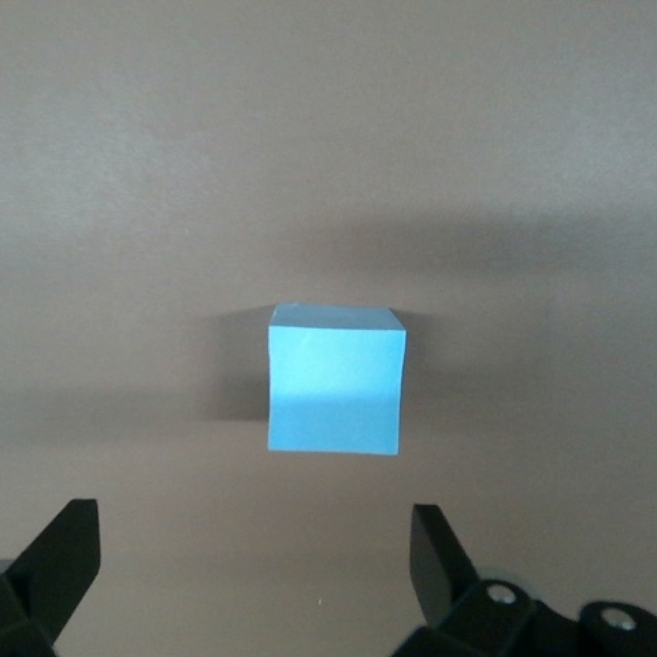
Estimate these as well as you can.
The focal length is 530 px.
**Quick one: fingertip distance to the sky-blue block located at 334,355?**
About 93 millimeters.

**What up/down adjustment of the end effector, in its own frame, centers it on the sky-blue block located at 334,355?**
Up by 47 millimeters.

